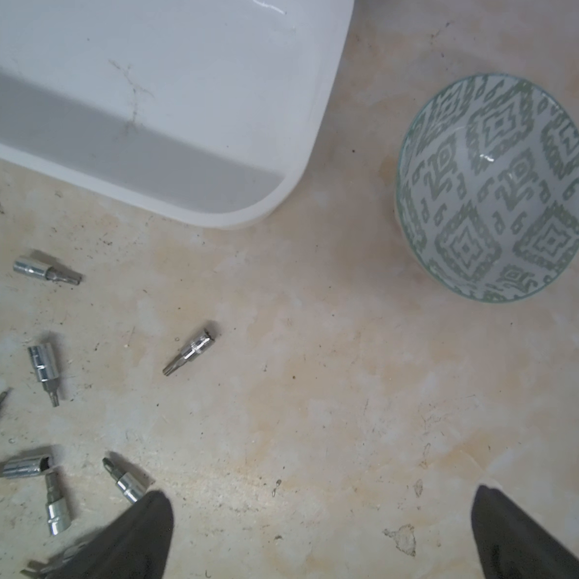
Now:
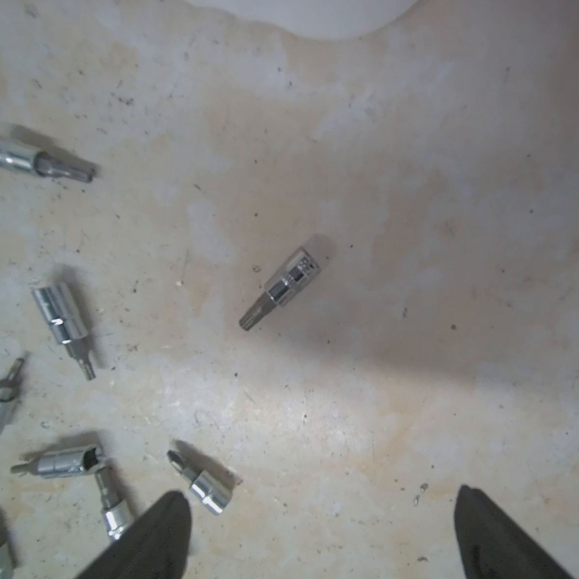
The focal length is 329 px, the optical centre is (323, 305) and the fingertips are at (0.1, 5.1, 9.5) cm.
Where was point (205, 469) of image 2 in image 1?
[128, 471]
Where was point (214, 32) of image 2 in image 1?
[163, 215]
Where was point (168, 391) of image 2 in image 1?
[108, 416]
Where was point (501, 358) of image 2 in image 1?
[321, 396]
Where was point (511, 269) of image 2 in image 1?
[324, 345]
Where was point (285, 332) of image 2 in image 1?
[192, 378]
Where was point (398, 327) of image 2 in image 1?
[262, 376]
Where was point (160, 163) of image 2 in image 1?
[123, 277]
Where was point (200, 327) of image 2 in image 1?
[136, 373]
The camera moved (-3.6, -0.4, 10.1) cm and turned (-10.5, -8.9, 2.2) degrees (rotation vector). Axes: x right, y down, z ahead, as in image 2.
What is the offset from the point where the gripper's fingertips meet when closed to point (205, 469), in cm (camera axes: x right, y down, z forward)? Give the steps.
Same point in image 1: (128, 471)
Lens distortion: small
Without the rotation = (128, 471) rotated by (10.5, 8.9, -2.2) degrees = (207, 398)
Disparity in y = 398 − 469 = -71 px
Pixels from centre = 398 − 305 = 93 px
Depth = (focal length × move down − pixels from centre × move ahead) ÷ disparity = (329 × (-0.4) − 93 × 10.1) ÷ (-71) = (-131.6 − 939.3) ÷ (-71) = -1070.9 ÷ (-71) = 15.1 cm
Right of the camera ≈ -5.4 cm
Down from the camera ≈ 7.0 cm
From the fingertips = (right, down, depth) − fingertips = (-5.4, 7.0, 15.1) − (0.1, 5.1, 9.5) = (-5.5, 1.9, 5.6) cm
Would the fingertips close on that exact spot? no
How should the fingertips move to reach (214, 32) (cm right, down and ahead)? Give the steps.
Same point in image 1: (163, 215)
Lens distortion: small
Without the rotation = (163, 215) rotated by (10.5, 8.9, -2.2) degrees = (210, 160)
Disparity in y = 160 − 32 = 128 px
Pixels from centre = 160 − 305 = -145 px
Depth = (focal length × move down − pixels from centre × move ahead) ÷ disparity = (329 × (-0.4) − (-145) × 10.1) ÷ 128 = (-131.6 − (-1464.5)) ÷ 128 = 1332.9 ÷ 128 = 10.4 cm
Right of the camera ≈ -3.5 cm
Down from the camera ≈ -8.1 cm
From the fingertips = (right, down, depth) − fingertips = (-3.5, -8.1, 10.4) − (0.1, 5.1, 9.5) = (-3.6, -13.2, 0.9) cm
Would the fingertips close on that exact spot? no
